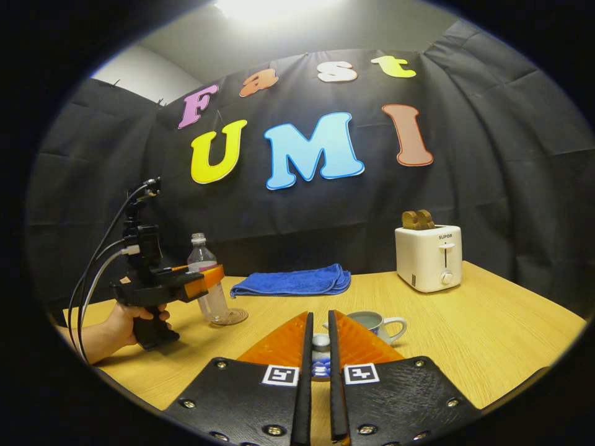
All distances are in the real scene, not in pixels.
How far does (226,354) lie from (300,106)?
929 millimetres

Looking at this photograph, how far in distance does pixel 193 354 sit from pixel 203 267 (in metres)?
0.178

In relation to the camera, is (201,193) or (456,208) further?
(201,193)

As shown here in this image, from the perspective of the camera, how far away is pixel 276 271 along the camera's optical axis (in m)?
0.706

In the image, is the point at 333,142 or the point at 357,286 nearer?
the point at 357,286

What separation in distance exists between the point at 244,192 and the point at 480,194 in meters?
0.877

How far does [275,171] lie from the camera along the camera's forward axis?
70.1cm

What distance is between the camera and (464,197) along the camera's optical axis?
52.0cm

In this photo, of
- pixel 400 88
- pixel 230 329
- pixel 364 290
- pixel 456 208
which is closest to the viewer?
pixel 230 329

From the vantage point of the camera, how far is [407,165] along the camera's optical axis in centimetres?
59.1

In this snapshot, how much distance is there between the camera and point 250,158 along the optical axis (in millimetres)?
734

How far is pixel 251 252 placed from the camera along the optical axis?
726mm

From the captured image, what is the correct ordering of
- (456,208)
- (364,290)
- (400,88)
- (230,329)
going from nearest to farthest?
(230,329) → (364,290) → (456,208) → (400,88)

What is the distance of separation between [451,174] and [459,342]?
647mm

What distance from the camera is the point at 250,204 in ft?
2.371

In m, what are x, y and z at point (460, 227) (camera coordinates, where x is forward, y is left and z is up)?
(0.535, -0.576, -0.012)

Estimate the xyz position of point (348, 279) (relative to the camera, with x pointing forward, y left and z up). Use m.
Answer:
(0.551, -0.149, -0.190)

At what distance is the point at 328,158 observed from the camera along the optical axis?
653 millimetres

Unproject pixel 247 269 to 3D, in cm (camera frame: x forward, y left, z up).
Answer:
(73.4, 19.6, -20.3)

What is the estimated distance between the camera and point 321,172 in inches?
25.87

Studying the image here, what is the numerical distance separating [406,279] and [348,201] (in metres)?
0.334

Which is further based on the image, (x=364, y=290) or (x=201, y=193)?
(x=201, y=193)

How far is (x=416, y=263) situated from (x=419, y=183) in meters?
0.362
